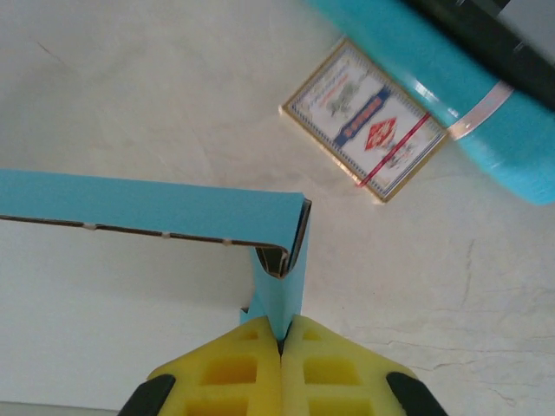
Operator: To back away from the slim teal tube, should the gripper move toward the left or right side of the image?
A) right
B) left
Robot: B)
Operator: To make space for a caption beside the slim teal tube, away from the small printed card seen at (365, 120), should the image be padded on the left or right edge?
A) left
B) right
Robot: B)
Operator: Is it true that the small printed card seen at (365, 120) is anywhere but the left half of the image?
A) yes
B) no
Robot: A)
